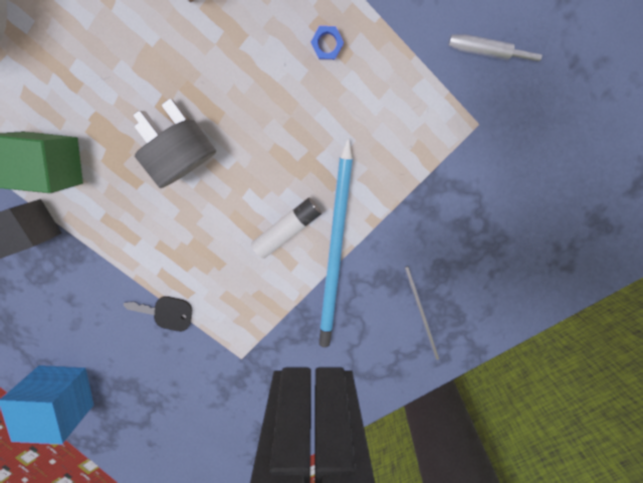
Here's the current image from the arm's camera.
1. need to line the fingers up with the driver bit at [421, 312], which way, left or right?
right
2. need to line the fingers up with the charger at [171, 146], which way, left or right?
left
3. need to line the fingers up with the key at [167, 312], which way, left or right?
left
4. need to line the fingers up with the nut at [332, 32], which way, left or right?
right
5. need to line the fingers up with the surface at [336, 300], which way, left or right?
right
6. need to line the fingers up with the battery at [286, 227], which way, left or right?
left
